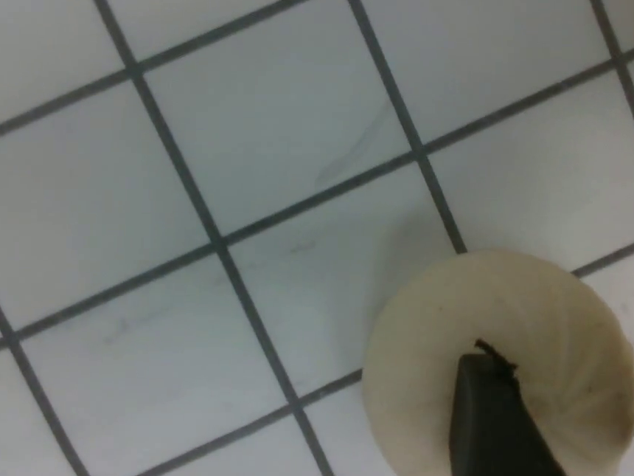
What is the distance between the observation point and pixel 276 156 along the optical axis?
0.143 meters

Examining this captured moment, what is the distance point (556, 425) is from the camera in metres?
0.119

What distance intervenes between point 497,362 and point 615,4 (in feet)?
0.288

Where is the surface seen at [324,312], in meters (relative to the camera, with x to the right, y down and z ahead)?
(0.002, 0.016, 0.146)

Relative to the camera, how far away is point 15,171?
138 millimetres

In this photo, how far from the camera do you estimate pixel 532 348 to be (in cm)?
12.2

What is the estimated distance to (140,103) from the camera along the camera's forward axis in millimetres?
139

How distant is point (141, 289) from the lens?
14.3 centimetres

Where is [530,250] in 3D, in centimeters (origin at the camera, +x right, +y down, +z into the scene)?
(4.8, 0.3, 14.9)

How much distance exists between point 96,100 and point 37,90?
0.012m

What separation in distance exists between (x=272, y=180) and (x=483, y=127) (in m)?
0.048

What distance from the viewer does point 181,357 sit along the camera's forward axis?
0.145 metres

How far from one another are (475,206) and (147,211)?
71 mm

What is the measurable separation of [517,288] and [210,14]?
0.273 feet

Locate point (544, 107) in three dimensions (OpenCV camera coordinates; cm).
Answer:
(5.0, -2.9, 14.7)

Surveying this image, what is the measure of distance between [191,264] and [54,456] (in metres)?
0.051

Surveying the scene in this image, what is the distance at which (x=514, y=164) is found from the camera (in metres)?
0.147

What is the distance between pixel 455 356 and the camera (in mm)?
125
